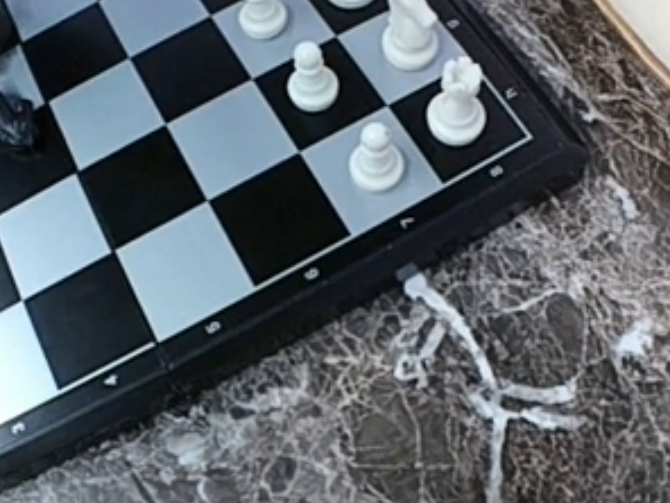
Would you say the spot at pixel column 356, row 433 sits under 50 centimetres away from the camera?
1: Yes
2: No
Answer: 1
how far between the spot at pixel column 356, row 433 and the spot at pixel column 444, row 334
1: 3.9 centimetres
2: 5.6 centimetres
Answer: 1
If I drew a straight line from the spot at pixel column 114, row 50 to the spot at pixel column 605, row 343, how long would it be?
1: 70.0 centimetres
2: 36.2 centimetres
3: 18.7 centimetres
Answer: 3
